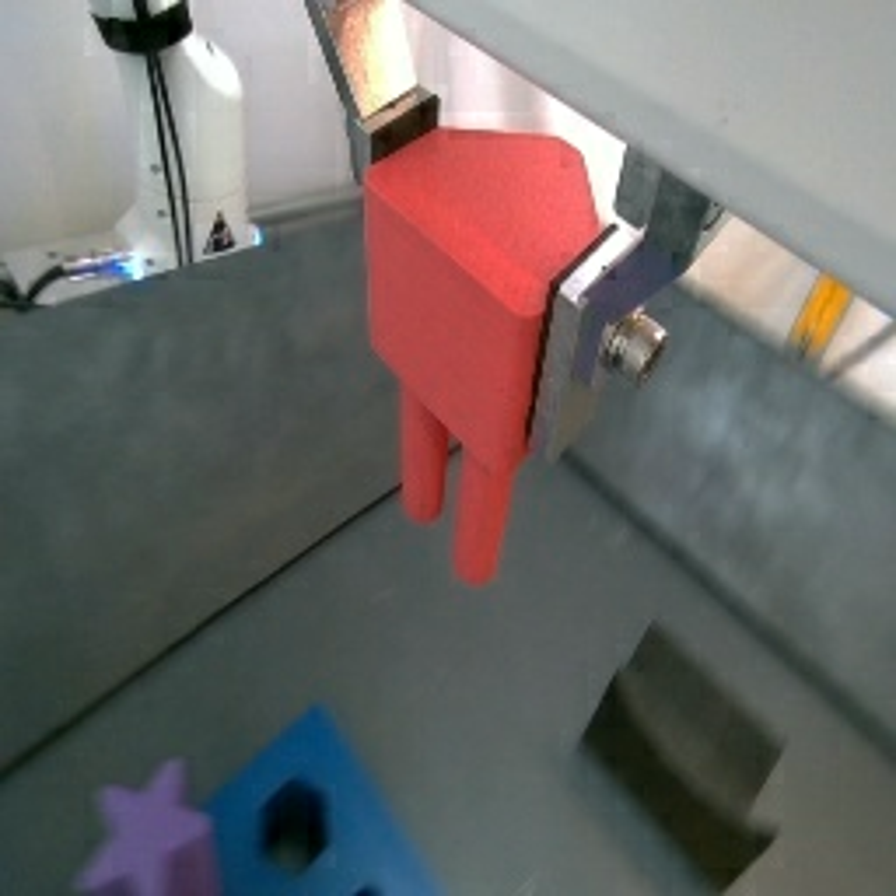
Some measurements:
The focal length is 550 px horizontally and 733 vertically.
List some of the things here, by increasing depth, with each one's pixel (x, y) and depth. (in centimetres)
- purple star block: [159, 845]; 21.2 cm
- blue board with holes: [302, 817]; 35.6 cm
- dark gray curved block: [691, 754]; 44.5 cm

